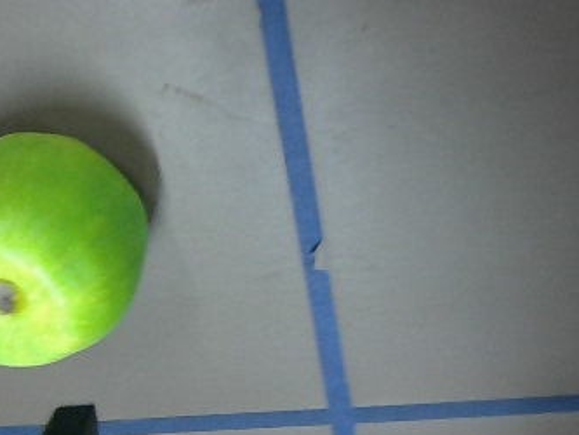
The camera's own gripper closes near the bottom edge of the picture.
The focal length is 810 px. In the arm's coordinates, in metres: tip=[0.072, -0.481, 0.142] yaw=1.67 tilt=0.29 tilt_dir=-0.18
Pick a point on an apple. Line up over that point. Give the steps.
Apple: pixel (26, 242)
Spot straight below the gripper: (344, 128)
Gap right in the picture: about -0.099 m
Gap up in the picture: about -0.013 m
Picture right, in the arm's axes = (cos(yaw), sin(yaw)) = (cos(1.67), sin(1.67)) = (-0.099, 0.995)
Picture up, in the arm's axes = (-sin(yaw), cos(yaw)) = (-0.995, -0.099)
Move = gap right * picture right + gap up * picture up = -0.099 * (-0.099, 0.995) + (-0.013) * (-0.995, -0.099) = (0.023, -0.097) m
Goal = tip + move = (0.072, -0.481) + (0.023, -0.097) = (0.095, -0.578) m
Length of the move = sqrt(0.023^2 + (-0.097)^2) = 0.100 m
Lined up before moving (within 0.02 m)? 0.100 >= 0.02, so no
